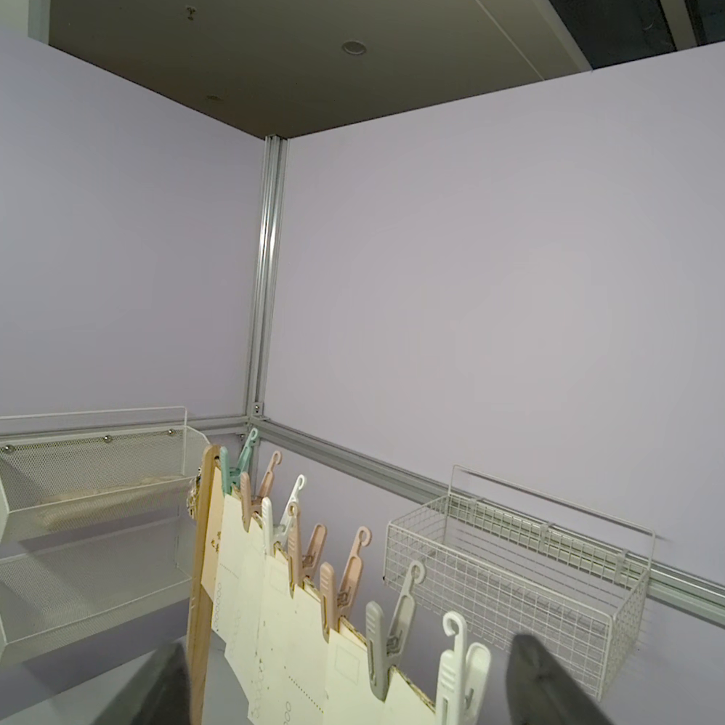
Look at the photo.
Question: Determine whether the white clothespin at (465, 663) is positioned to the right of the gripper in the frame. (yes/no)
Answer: Yes

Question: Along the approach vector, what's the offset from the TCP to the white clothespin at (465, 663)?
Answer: 0.10 m

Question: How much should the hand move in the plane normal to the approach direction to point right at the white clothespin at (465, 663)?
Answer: Right by 0.06 m, then down by 0.13 m

